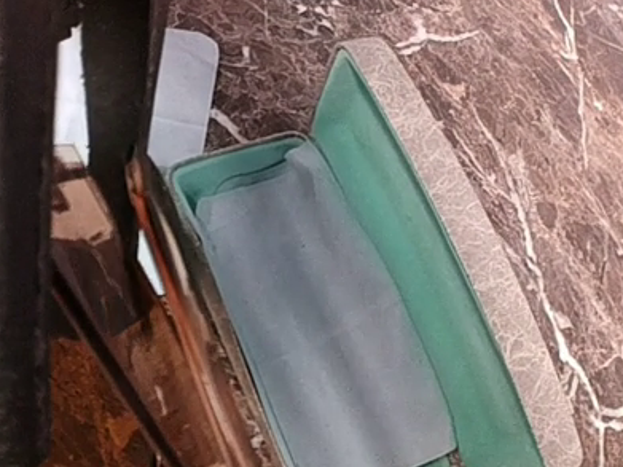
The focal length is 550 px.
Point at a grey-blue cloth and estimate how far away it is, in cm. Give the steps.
Position in the image: (349, 389)
Edges: (247, 356), (395, 290)
Span in the image = √((395 − 247)² + (356 − 290)²) = 162 px
Actual span ≈ 6.3 cm
Distance = focal length × actual span ÷ span in the image = 550 × 6.3 ÷ 162 = 21.4 cm
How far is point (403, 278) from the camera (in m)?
0.196
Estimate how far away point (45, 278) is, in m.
0.046
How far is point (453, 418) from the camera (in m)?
0.197
